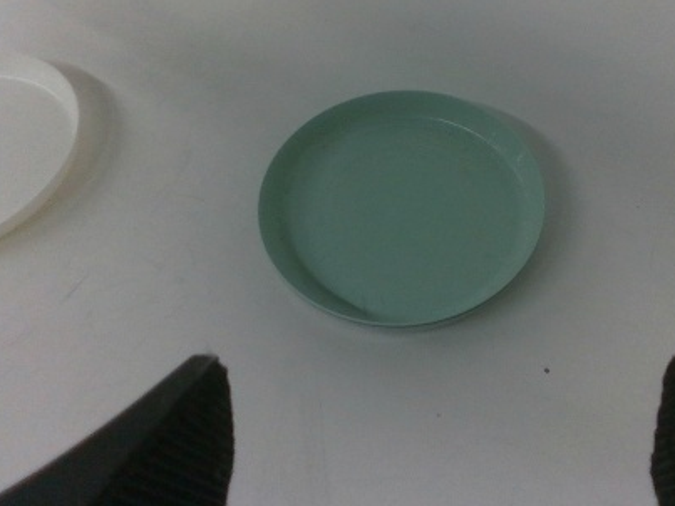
Which way is the green bowl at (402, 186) from the fingertips, left or right, and how far in cm?
Answer: left by 0.8
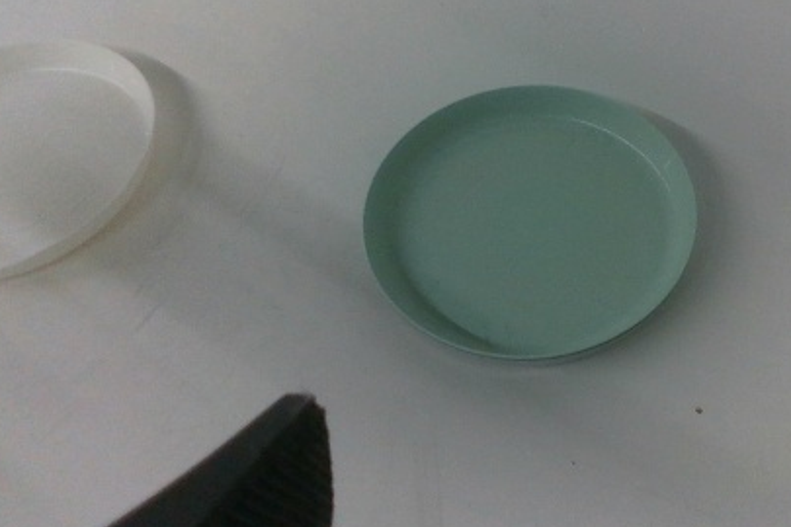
Which way is the green bowl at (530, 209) from the fingertips, left or right, and how far in cm?
Answer: left by 0.8
